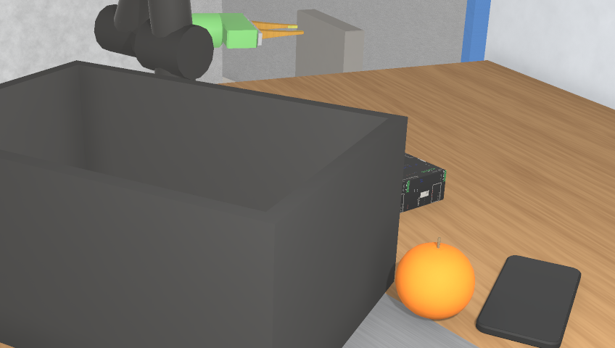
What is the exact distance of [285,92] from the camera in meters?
1.40

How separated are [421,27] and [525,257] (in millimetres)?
2851

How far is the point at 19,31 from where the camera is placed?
4199 millimetres

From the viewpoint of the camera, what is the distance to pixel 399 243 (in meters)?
0.88

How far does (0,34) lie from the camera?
4138 millimetres

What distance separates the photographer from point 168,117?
2.748ft

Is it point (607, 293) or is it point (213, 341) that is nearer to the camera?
point (213, 341)

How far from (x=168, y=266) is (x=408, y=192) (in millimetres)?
438

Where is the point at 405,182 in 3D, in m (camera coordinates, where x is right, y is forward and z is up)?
(0.113, 0.938, -0.010)

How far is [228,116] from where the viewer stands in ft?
2.64

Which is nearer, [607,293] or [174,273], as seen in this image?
[174,273]

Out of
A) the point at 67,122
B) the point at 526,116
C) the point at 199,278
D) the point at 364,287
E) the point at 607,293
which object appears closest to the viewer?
the point at 199,278

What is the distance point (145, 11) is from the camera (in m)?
1.11

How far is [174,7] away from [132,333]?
0.53 metres

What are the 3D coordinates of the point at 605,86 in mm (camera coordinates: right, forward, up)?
(508, 1386, 149)

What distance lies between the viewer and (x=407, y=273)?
0.72m

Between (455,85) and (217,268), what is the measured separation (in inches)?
39.78
